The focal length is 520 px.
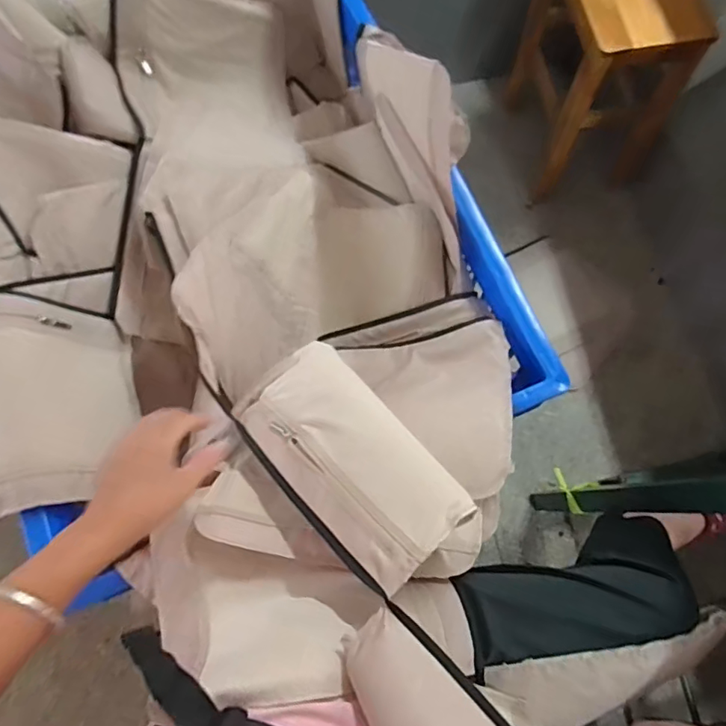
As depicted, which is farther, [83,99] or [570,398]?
[570,398]

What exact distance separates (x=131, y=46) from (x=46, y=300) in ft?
1.369

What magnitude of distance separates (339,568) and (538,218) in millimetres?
1014

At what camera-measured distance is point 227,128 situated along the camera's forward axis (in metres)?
0.801

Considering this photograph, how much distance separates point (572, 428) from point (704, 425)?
0.821ft

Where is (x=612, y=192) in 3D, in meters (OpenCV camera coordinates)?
(0.595, -0.403, 1.192)

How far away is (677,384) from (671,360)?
51 millimetres

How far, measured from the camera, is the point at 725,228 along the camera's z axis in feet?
3.284

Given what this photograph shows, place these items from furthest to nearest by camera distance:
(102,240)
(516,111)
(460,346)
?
(516,111)
(102,240)
(460,346)

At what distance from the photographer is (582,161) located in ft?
3.839

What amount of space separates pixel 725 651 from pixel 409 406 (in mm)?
896

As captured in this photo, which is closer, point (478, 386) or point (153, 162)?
point (478, 386)

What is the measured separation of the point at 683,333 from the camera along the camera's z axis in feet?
3.611

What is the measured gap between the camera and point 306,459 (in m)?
0.541

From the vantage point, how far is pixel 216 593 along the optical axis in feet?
1.703

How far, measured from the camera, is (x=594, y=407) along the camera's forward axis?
42.65 inches

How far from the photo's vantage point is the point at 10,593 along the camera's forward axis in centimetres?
38.6

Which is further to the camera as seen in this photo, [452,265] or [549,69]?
[549,69]

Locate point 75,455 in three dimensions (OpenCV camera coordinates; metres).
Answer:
(-0.365, 0.120, 0.704)

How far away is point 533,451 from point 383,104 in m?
0.723

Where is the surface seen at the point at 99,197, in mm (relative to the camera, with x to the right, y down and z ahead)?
(-361, -229, 762)

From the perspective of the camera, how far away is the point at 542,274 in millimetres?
1165

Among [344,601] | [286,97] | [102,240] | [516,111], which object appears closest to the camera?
[344,601]
